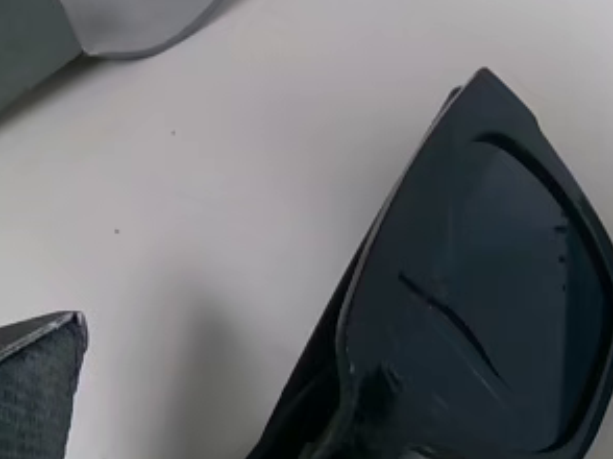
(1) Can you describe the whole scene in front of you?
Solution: Most of the view is a smooth, pale surface with soft shadows and a couple of tiny dark specks. A dark, shiny item resembling sunglasses fills much of the right side and runs out of the frame. A rough dark grey piece pokes in at the lower left, and a smoother grey shape sits in the upper left corner.
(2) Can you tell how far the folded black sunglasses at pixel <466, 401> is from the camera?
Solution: approx. 11.4cm
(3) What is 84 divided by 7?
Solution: It is 12.
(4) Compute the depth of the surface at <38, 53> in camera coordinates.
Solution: approx. 14.3cm
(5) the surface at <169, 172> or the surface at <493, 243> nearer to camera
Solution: the surface at <493, 243>
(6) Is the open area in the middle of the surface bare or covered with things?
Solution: It is bare apart from a couple of tiny specks and some soft shadow.
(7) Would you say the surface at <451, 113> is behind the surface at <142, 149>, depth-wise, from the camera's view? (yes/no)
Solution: no
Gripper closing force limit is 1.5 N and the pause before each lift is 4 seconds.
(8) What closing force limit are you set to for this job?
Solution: Your closing force limit is 1.5 N.
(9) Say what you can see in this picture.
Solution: A dark, glossy object that looks like a pair of sunglasses is seen close up on a pale surface, with grey pieces at the left side.
